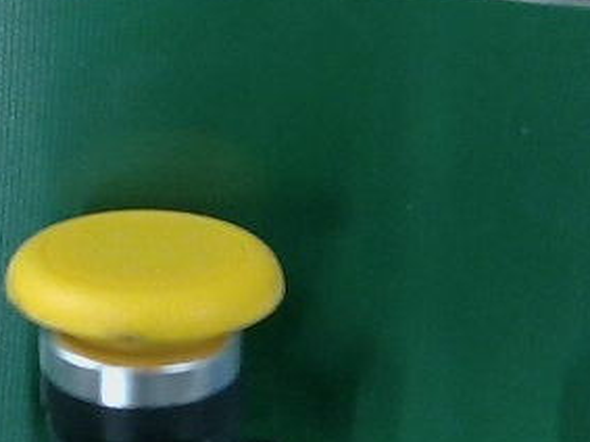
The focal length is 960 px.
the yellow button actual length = 4 cm.
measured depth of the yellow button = 13 cm.
